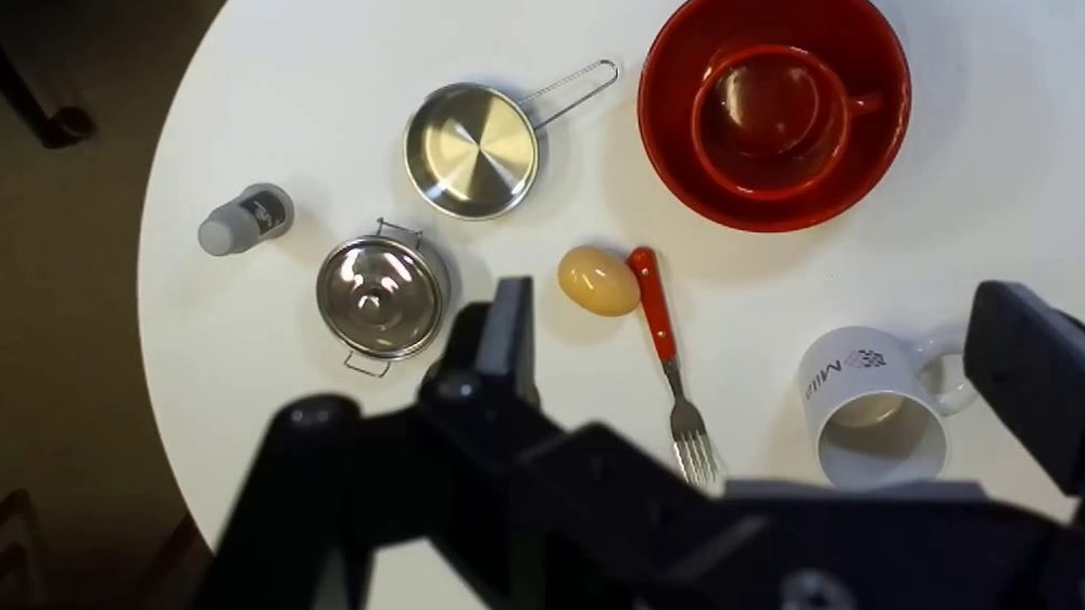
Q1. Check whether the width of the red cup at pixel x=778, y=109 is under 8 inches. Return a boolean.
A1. True

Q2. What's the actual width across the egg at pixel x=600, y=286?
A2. 1.6 inches.

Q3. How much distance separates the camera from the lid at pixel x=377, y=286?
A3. 22.8 inches.

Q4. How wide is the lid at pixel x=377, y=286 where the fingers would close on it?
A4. 3.8 inches.

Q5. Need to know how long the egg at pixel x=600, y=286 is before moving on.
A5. 2.5 inches.

